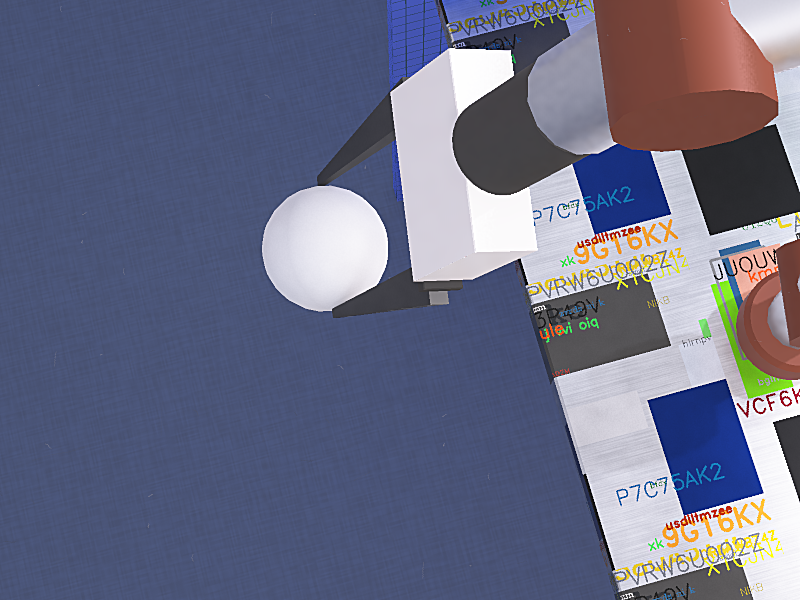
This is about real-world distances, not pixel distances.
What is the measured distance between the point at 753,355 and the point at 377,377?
90.9cm

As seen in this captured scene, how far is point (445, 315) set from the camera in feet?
6.586

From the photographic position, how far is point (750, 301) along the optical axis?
3.676 feet

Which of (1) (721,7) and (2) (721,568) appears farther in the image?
(2) (721,568)

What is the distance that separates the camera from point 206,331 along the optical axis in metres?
2.004

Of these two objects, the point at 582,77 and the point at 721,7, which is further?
the point at 582,77

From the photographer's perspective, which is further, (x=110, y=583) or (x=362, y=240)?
(x=110, y=583)

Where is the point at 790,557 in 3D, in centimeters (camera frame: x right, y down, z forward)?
(27.4, 18.1, 110.9)

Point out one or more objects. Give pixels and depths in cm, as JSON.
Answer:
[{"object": "ball", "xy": [324, 247], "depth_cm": 80.6}]

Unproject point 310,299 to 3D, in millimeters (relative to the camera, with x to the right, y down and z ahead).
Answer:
(-46, 0, 822)

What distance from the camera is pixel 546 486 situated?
1.953m

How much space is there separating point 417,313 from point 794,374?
92.8 centimetres

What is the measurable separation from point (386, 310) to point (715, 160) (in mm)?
494

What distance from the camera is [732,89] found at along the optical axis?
20.20 inches

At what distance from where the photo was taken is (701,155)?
1183mm

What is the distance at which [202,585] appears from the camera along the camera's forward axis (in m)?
1.926

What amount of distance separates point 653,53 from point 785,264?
545mm

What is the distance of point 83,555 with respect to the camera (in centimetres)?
193.6
